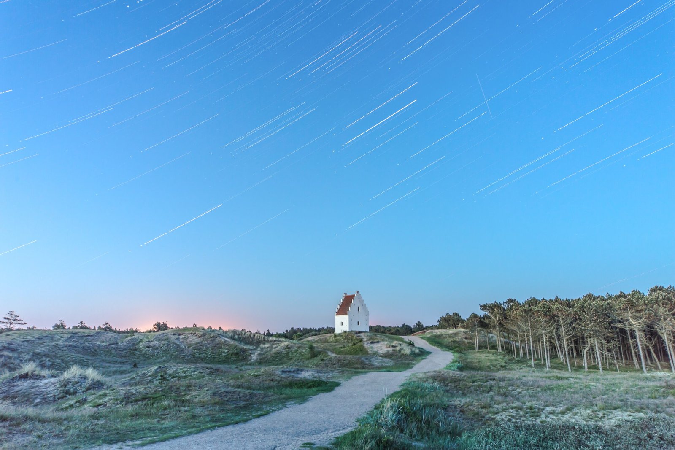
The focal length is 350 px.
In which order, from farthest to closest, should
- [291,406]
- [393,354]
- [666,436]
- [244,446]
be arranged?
[393,354] → [291,406] → [666,436] → [244,446]

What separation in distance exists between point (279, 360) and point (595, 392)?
33643 millimetres

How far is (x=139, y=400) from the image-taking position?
739 inches

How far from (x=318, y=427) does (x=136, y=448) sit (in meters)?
6.61

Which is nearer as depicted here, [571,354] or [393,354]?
[393,354]

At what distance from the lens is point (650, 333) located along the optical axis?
61.0m

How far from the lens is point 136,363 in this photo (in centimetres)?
4009

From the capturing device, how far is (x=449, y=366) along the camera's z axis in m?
40.2

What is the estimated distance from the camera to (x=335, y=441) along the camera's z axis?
39.0ft

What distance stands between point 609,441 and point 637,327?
40556 mm

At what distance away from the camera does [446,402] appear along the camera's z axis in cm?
1988

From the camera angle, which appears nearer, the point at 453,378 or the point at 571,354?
the point at 453,378

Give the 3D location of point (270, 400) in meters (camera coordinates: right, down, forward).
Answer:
(-3.87, 10.12, 20.33)

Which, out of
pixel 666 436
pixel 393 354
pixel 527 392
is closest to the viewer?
pixel 666 436

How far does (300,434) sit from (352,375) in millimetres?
19641

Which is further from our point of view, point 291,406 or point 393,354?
point 393,354

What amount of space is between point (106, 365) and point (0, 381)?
1517cm

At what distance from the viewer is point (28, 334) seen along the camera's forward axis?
43938mm

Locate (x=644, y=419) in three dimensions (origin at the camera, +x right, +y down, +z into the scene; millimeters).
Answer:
(13968, 8839, 15977)

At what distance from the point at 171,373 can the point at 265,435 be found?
2018cm

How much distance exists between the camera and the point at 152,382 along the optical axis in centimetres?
2662

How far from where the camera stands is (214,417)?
15672 mm

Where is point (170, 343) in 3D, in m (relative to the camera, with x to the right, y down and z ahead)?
(-23.12, 16.37, 48.72)
